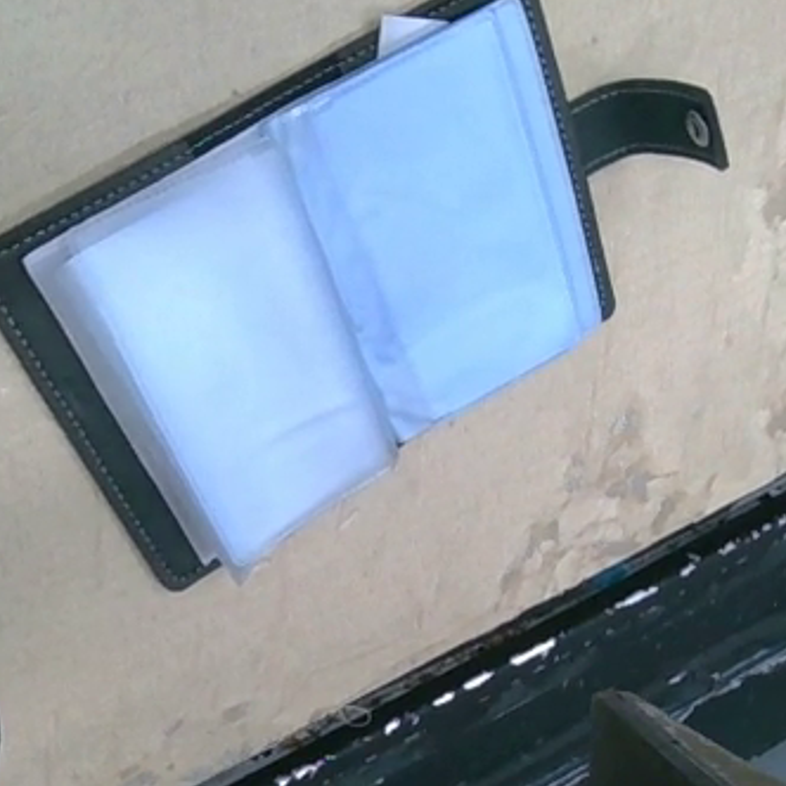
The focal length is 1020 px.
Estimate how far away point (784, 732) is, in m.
0.437
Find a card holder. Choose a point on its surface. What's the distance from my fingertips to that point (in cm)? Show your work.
Where the fingertips would meet: pixel (287, 706), depth: about 14.8 cm
Card holder: pixel (323, 200), depth: about 24.9 cm
Ahead = object depth - fingertip depth = 24.9 - 14.8 = 10.1 cm
Right of the fingertips: about 0.3 cm
Down from the fingertips: about -10.7 cm
Distance = sqrt(ahead^2 + right^2 + down^2) = sqrt(10.1^2 + 0.3^2 + (-10.7)^2) = 14.7 cm
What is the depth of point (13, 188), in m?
0.226
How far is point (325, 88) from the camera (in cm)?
24.1
